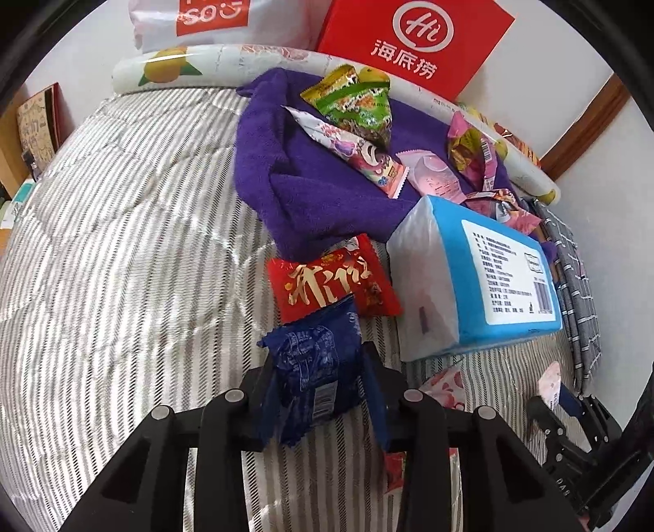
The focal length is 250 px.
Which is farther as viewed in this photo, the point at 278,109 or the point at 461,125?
the point at 461,125

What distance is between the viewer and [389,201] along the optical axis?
149 millimetres

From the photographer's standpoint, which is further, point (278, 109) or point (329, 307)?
point (278, 109)

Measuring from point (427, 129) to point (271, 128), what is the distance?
23.5cm

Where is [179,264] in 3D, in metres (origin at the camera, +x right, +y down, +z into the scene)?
(-0.085, -0.012, 0.131)

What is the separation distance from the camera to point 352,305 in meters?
0.12

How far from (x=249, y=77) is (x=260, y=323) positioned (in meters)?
0.27

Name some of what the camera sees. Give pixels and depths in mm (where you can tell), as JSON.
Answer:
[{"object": "purple towel", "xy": [311, 183], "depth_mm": 131}, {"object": "green packet", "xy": [356, 105], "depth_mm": 167}, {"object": "red snack packet", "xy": [330, 282], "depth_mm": 130}, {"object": "lemon-print roll", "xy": [196, 65]}, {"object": "dark blue snack packet", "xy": [313, 368], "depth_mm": 98}]

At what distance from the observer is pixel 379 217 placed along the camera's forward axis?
15.1cm

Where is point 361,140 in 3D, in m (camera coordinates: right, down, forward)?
(0.032, -0.119, 0.184)

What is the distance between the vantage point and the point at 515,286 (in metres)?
0.13

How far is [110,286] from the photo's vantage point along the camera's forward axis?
11.1cm

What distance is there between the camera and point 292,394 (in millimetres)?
94

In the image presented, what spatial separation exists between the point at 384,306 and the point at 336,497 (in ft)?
0.38

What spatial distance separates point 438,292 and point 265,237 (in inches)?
4.25

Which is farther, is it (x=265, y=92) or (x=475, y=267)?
(x=265, y=92)

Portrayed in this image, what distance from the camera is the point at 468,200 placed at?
0.23 m

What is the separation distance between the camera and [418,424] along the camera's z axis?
5.9cm
